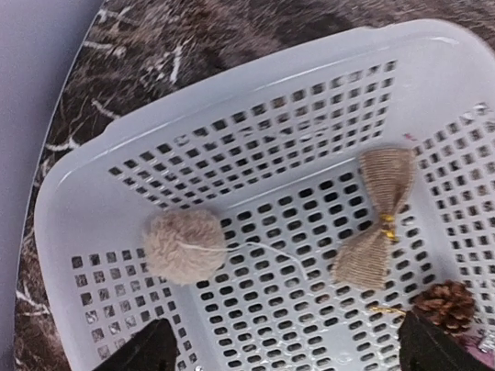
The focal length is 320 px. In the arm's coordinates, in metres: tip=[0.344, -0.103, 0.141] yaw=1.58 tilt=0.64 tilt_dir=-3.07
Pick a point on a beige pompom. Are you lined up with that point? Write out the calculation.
Beige pompom: pixel (184, 244)
Where the gripper would land if it went straight down: (296, 284)
Error right in the image ≈ -0.069 m
Error up in the image ≈ 0.030 m
Image right, in the arm's axes = (cos(yaw), sin(yaw)) = (cos(1.58), sin(1.58)) = (-0.009, 1.000)
Image up, in the arm's axes = (-sin(yaw), cos(yaw)) = (-1.000, -0.009)
Move = error right × image right + error up × image up = -0.069 × (-0.009, 1.000) + 0.030 × (-1.000, -0.009) = (-0.029, -0.069) m
New position = tip + move = (0.344, -0.103) + (-0.029, -0.069) = (0.315, -0.172) m
Distance to move = √((-0.029)² + (-0.069)²) = 0.075 m
Lined up (within 0.02 m)? 0.075 ≥ 0.02, so no
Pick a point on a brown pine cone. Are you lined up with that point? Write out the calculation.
Brown pine cone: pixel (444, 304)
Where the gripper would land if it went straight down: (296, 284)
Error right in the image ≈ 0.097 m
Error up in the image ≈ -0.017 m
Image right, in the arm's axes = (cos(yaw), sin(yaw)) = (cos(1.58), sin(1.58)) = (-0.009, 1.000)
Image up, in the arm's axes = (-sin(yaw), cos(yaw)) = (-1.000, -0.009)
Move = error right × image right + error up × image up = 0.097 × (-0.009, 1.000) + (-0.017) × (-1.000, -0.009) = (0.016, 0.097) m
New position = tip + move = (0.344, -0.103) + (0.016, 0.097) = (0.360, -0.006) m
Distance to move = √(0.016² + 0.097²) = 0.098 m
Lined up (within 0.02 m)? 0.098 ≥ 0.02, so no
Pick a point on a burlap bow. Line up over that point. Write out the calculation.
Burlap bow: pixel (366, 258)
Where the gripper would land if it went straight down: (296, 284)
Error right in the image ≈ 0.048 m
Error up in the image ≈ 0.018 m
Image right, in the arm's axes = (cos(yaw), sin(yaw)) = (cos(1.58), sin(1.58)) = (-0.009, 1.000)
Image up, in the arm's axes = (-sin(yaw), cos(yaw)) = (-1.000, -0.009)
Move = error right × image right + error up × image up = 0.048 × (-0.009, 1.000) + 0.018 × (-1.000, -0.009) = (-0.018, 0.048) m
New position = tip + move = (0.344, -0.103) + (-0.018, 0.048) = (0.326, -0.055) m
Distance to move = √((-0.018)² + 0.048²) = 0.051 m
Already lined up (within 0.02 m)? 0.051 ≥ 0.02, so no
